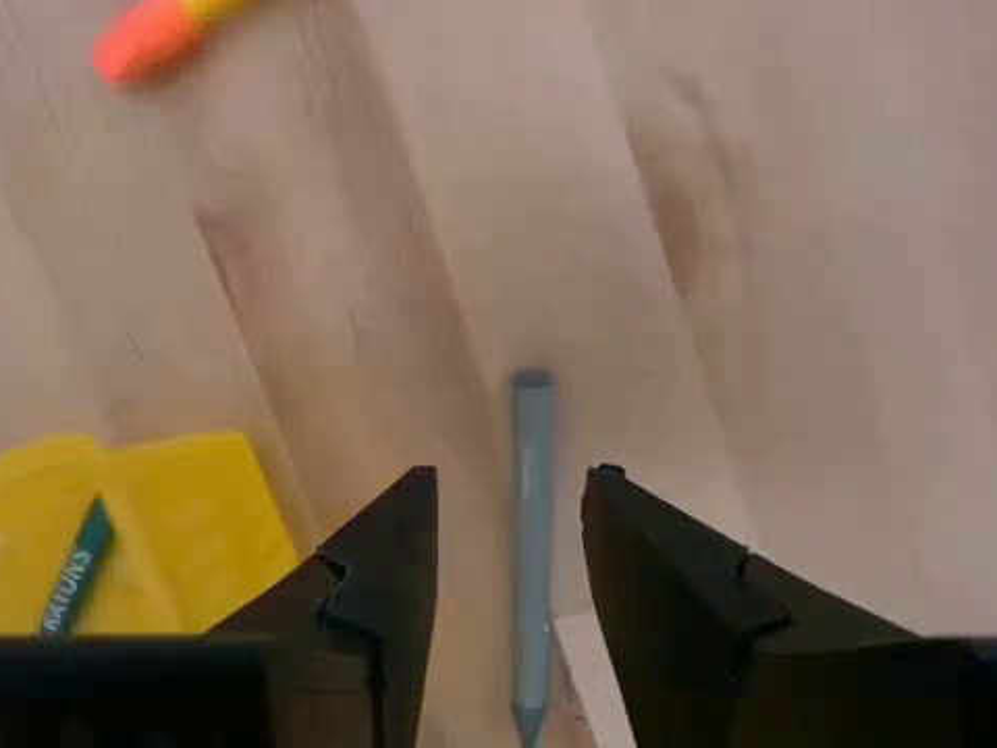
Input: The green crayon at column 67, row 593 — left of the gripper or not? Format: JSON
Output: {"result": true}
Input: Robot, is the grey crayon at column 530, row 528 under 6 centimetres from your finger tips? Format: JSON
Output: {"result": true}
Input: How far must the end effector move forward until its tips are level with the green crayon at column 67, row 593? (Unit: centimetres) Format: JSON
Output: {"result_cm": 4.6}
